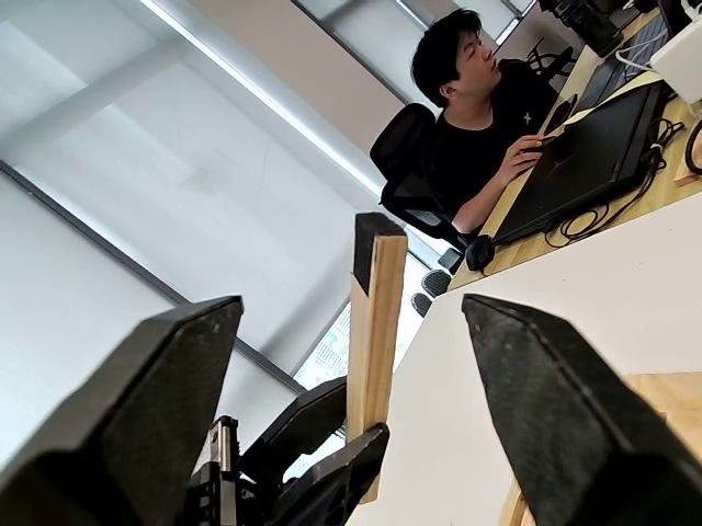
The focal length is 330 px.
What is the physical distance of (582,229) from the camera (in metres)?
0.485

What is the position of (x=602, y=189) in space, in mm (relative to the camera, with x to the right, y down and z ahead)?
(353, -131, 467)

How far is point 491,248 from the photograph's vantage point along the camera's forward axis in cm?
67.4

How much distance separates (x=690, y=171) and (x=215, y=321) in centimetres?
52.1

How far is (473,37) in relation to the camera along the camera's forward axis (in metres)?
0.938

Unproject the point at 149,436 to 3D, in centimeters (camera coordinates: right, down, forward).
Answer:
(-3.7, 2.8, 6.2)

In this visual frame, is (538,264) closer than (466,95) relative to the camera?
Yes

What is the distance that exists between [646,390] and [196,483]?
0.290m

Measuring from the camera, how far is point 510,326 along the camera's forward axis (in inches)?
2.84

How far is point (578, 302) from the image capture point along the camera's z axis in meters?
0.380

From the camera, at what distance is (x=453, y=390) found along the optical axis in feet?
1.517

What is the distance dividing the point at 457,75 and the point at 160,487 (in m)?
1.152

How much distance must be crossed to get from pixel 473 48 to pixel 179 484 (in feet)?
3.875

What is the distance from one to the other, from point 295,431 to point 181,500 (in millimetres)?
141

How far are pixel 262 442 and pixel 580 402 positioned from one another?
0.643ft

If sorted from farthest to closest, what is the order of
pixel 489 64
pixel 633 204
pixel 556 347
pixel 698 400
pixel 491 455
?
1. pixel 489 64
2. pixel 633 204
3. pixel 491 455
4. pixel 698 400
5. pixel 556 347

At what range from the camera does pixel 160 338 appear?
6.7cm

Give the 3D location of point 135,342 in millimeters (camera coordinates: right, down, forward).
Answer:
(-43, 12, 68)

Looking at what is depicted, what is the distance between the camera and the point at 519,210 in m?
0.660

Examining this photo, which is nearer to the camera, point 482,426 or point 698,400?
point 698,400

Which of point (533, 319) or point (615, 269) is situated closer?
point (533, 319)

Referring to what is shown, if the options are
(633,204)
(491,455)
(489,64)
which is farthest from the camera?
(489,64)

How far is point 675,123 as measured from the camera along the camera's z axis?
18.11 inches
